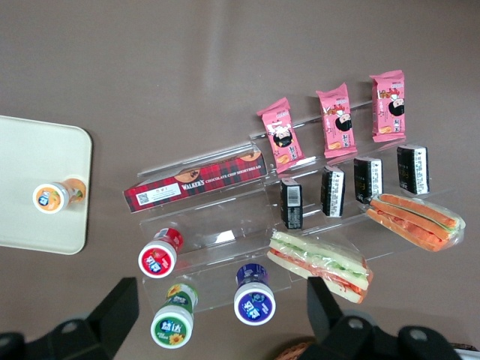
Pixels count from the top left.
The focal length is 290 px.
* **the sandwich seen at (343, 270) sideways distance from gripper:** 5.4 inches right
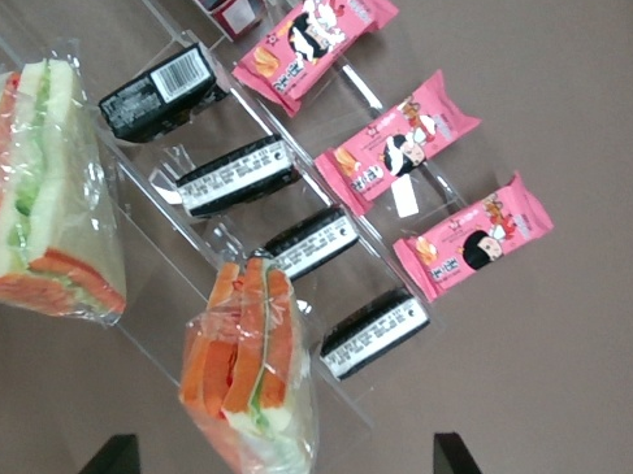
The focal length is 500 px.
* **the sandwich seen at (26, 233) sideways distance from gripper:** 4.6 inches left
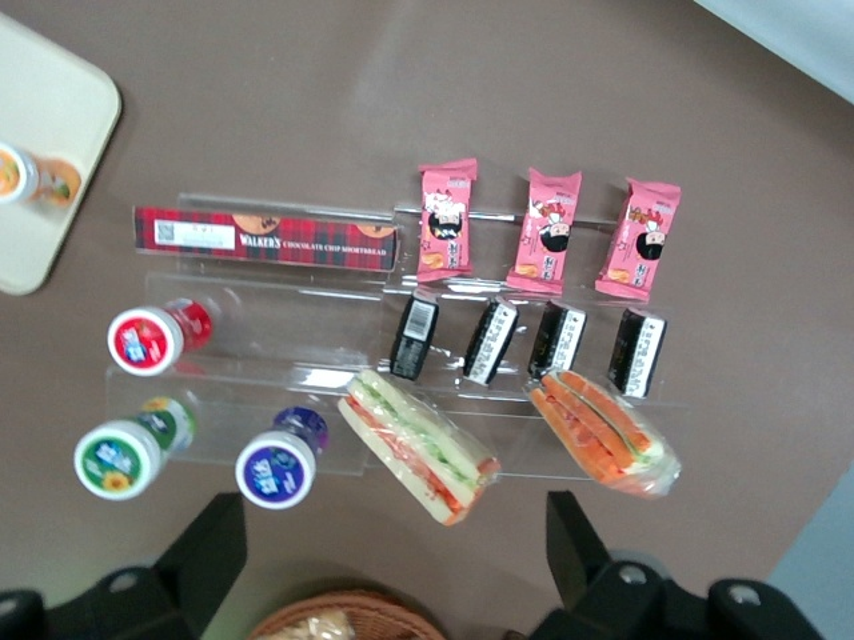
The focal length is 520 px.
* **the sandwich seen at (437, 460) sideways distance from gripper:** 0.5 inches right
